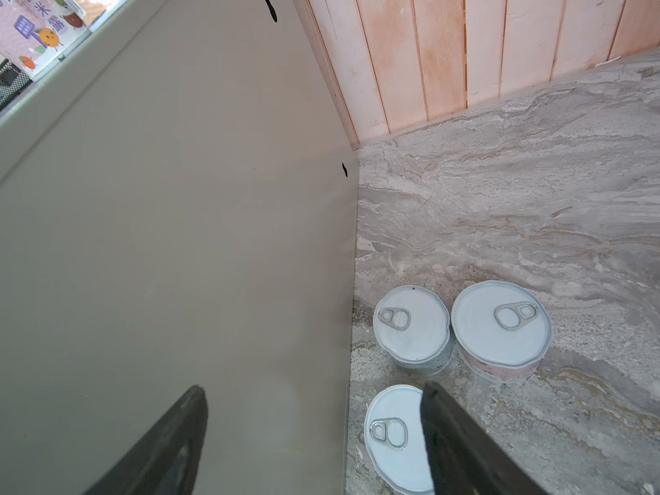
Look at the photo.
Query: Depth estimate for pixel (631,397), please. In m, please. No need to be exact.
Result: about 0.26 metres
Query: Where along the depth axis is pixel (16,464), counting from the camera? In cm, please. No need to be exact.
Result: about 8 centimetres
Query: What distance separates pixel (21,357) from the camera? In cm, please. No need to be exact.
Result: about 8 centimetres
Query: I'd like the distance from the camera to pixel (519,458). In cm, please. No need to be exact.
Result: about 26 centimetres
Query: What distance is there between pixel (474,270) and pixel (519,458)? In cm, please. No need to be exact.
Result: about 17 centimetres
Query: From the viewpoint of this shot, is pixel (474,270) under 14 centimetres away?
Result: no
